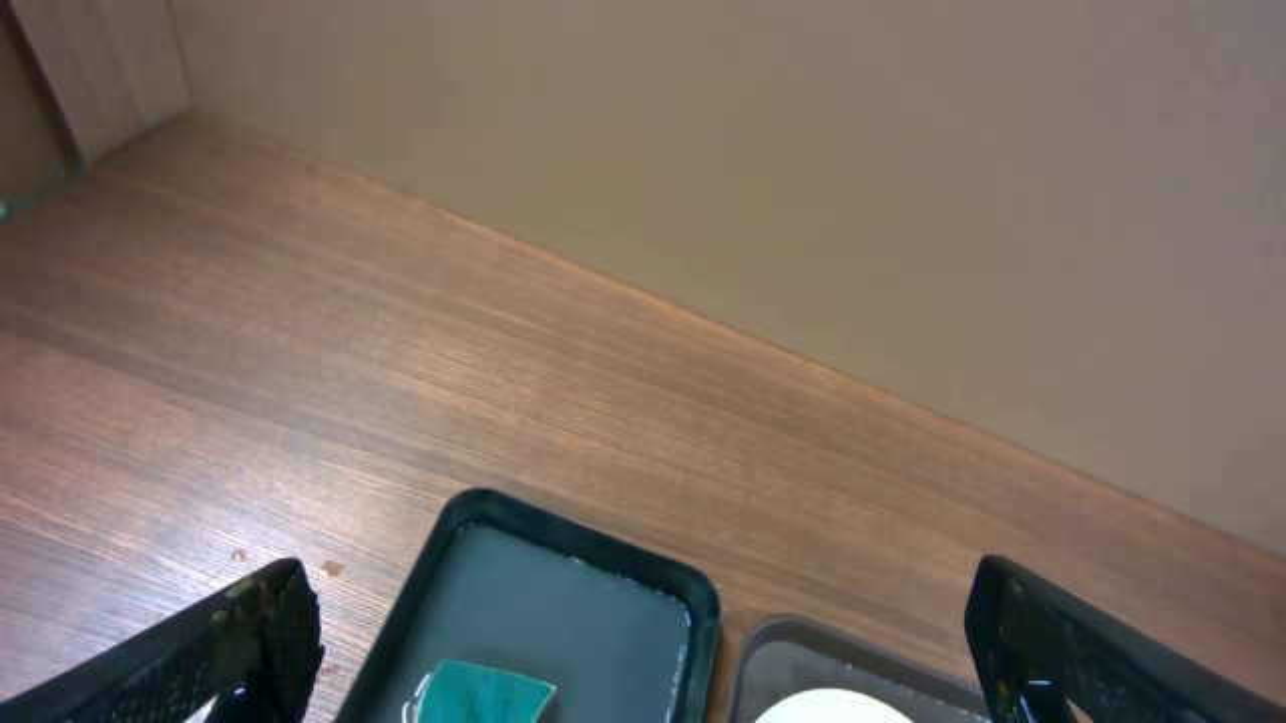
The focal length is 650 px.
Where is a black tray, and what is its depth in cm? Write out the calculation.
Pixel: (511, 603)
Edges: (392, 606), (718, 606)
Apparent size = 718 − 392 = 326 px
Real size ≈ 20.0 cm
Depth = focal length × real size ÷ apparent size = 650 × 20.0 ÷ 326 = 39.9 cm
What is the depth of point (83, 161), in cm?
54.9
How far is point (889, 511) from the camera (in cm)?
54.5
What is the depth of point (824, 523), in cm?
52.1
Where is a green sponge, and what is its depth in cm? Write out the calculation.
Pixel: (475, 693)
Edges: (424, 690), (553, 690)
Apparent size = 553 − 424 = 129 px
Real size ≈ 6.9 cm
Depth = focal length × real size ÷ apparent size = 650 × 6.9 ÷ 129 = 34.8 cm
